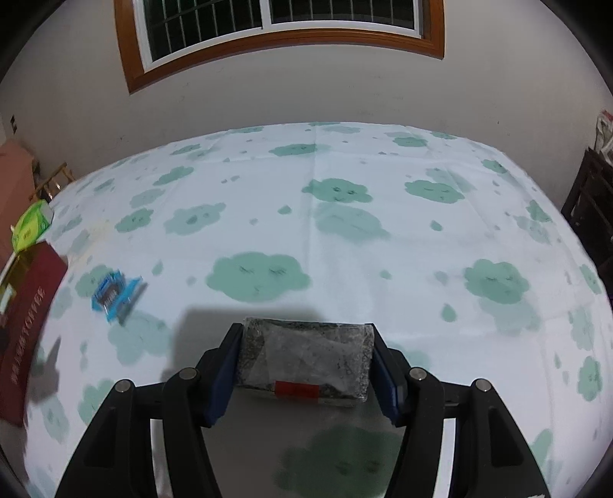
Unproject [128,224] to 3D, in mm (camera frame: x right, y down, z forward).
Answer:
(-206, -48, 221)

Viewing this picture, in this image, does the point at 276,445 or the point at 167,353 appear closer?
the point at 276,445

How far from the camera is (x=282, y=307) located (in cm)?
13.9

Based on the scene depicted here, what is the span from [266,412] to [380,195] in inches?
7.86

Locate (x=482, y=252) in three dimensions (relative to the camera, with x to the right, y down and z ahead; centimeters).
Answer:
(15.1, -1.1, 15.5)

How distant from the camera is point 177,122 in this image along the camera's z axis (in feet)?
2.966

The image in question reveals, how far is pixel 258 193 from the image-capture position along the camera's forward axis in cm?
22.4

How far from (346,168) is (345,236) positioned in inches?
4.47

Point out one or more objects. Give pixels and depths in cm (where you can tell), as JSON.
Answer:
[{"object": "cloud-print tablecloth", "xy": [345, 238], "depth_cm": 17.4}, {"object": "grey wrapped snack block", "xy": [306, 354], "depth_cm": 9.1}, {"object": "red tin", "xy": [27, 318]}, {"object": "green box", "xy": [30, 226]}, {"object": "blue snack packet", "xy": [114, 295], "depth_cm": 12.9}]

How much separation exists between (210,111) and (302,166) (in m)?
0.973

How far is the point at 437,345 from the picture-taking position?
11.4 cm

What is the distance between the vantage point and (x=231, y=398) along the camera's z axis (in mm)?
106

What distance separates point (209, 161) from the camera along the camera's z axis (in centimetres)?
29.7

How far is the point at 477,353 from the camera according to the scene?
10.6cm

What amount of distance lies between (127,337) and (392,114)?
1154 mm

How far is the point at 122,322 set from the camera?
137 millimetres

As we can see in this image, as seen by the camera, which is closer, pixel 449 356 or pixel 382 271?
pixel 449 356

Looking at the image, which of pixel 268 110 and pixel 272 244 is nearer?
pixel 272 244
